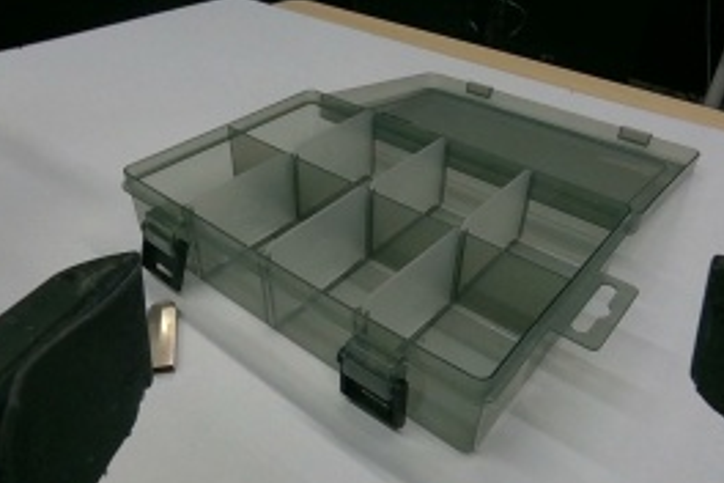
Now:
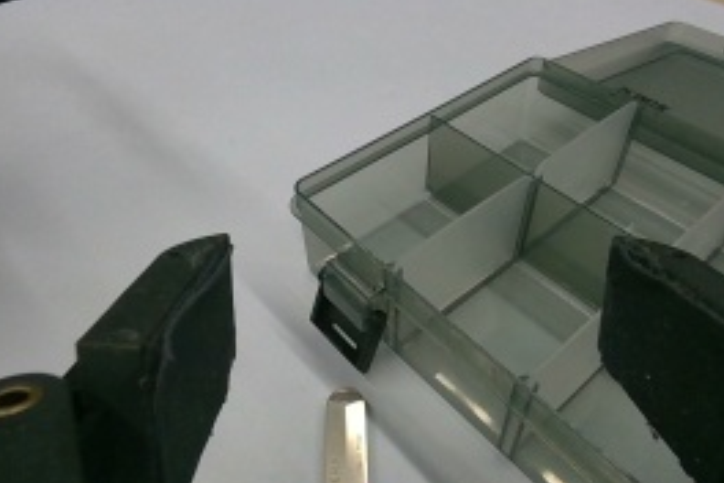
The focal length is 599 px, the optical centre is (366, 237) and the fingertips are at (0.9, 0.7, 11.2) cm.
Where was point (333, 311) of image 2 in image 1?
[154, 252]
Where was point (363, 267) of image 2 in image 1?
[169, 211]
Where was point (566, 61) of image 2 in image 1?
[341, 95]
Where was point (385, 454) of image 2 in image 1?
[191, 336]
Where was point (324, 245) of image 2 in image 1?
[147, 206]
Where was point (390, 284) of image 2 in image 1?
[187, 218]
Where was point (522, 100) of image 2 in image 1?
[305, 119]
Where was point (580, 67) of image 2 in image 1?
[355, 100]
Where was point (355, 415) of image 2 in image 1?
[168, 314]
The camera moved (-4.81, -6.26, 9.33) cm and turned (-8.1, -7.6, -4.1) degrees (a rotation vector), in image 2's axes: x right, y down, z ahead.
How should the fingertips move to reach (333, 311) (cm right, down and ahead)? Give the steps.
Match in image 1: (154, 252)
Lens distortion: small
Corrected for the turn = (154, 252) rotated by (8.1, 7.6, 4.1) degrees = (241, 156)
Shift in y = 156 − 311 = -155 px
Pixels from centre = 156 − 237 = -81 px
Depth = (focal length × move down − pixels from centre × move ahead) / shift = (599 × (-6.26) − (-81) × 9.33) / (-155) = (-3749.74 − (-755.73)) / (-155) = -2994.01 / (-155) = 19.3 cm
Right of the camera = (x − centre x) × depth / focal length = (333 − 366) × 19.3 / 599 = -1.1 cm
Down from the camera = (y − centre y) × depth / focal length = (311 − 237) × 19.3 / 599 = 2.4 cm
Offset = (right, down, depth) − fingertips = (-1.1, 2.4, 19.3) − (0.9, 0.7, 11.2) = (-2.0, 1.7, 8.1) cm
Would closing now pinch that exact spot? no
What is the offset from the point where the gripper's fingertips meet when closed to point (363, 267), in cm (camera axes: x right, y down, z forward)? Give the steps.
Match in image 1: (169, 211)
Lens distortion: small
Corrected for the turn = (169, 211) rotated by (8.1, 7.6, 4.1) degrees = (257, 116)
Shift in y = 116 − 267 = -151 px
Pixels from centre = 116 − 237 = -121 px
Depth = (focal length × move down − pixels from centre × move ahead) / shift = (599 × (-6.26) − (-121) × 9.33) / (-151) = (-3749.74 − (-1128.93)) / (-151) = -2620.81 / (-151) = 17.4 cm
Right of the camera = (x − centre x) × depth / focal length = (363 − 366) × 17.4 / 599 = -0.1 cm
Down from the camera = (y − centre y) × depth / focal length = (267 − 237) × 17.4 / 599 = 0.9 cm
Offset = (right, down, depth) − fingertips = (-0.1, 0.9, 17.4) − (0.9, 0.7, 11.2) = (-1.0, 0.2, 6.2) cm
Would closing now pinch that exact spot? no
